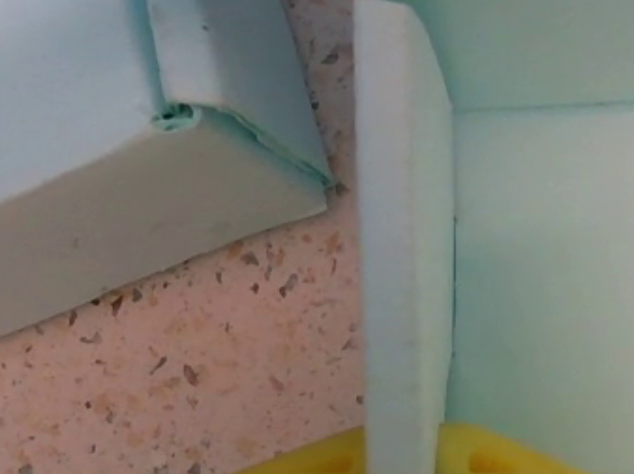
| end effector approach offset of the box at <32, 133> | 0.9 cm. |
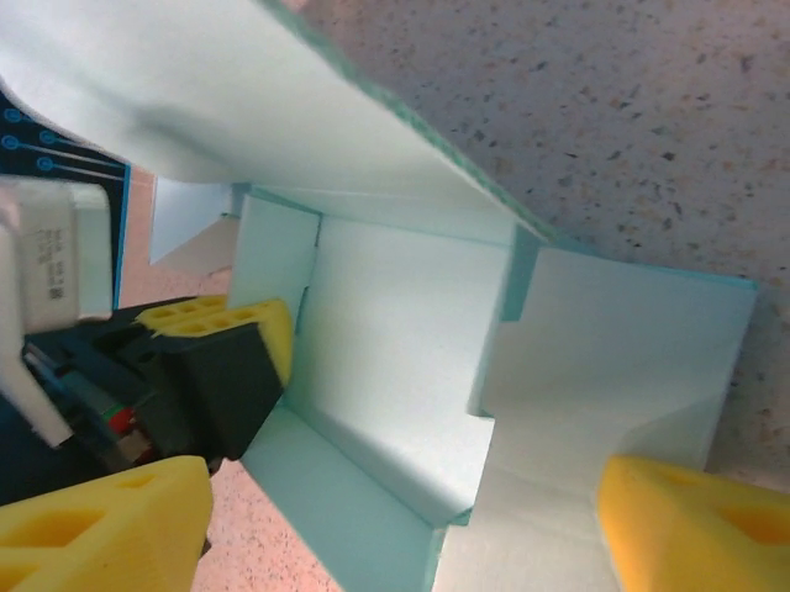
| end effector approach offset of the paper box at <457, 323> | 7.3 cm. |
